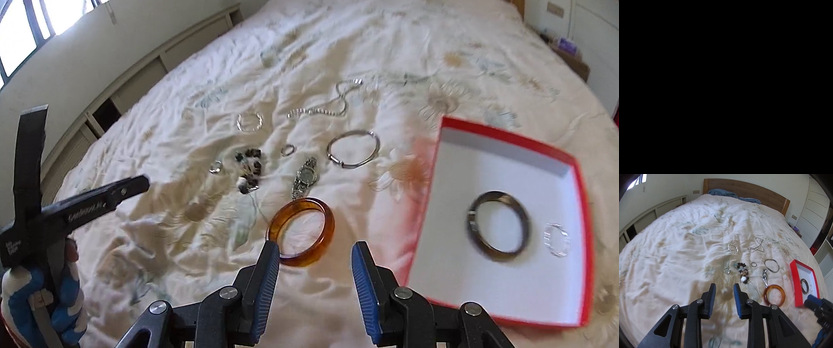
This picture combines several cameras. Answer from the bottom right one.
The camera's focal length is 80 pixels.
What's the z-distance of the spot at pixel (733, 267) from the camera? Use inches. Number only. 9.8
What's the z-distance of the spot at pixel (717, 304) from the camera? Use inches. Number only. 6.9
What's the z-distance of the spot at pixel (741, 217) from the camera? Use inches. Number only. 20.4
